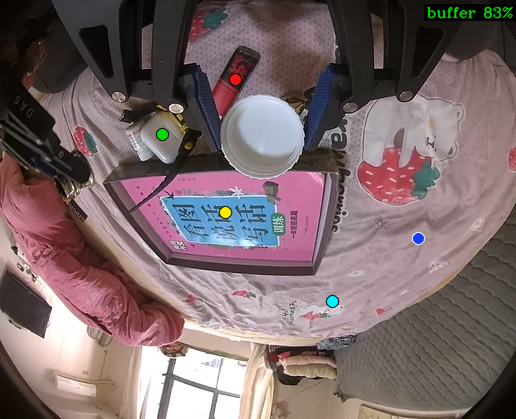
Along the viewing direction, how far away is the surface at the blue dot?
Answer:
252 millimetres
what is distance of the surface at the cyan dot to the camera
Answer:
479 millimetres
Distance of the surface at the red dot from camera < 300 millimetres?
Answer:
Yes
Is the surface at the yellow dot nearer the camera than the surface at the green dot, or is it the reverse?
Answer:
The surface at the green dot
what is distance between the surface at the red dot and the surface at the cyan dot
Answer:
560 millimetres
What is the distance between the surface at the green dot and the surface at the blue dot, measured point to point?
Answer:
399 millimetres
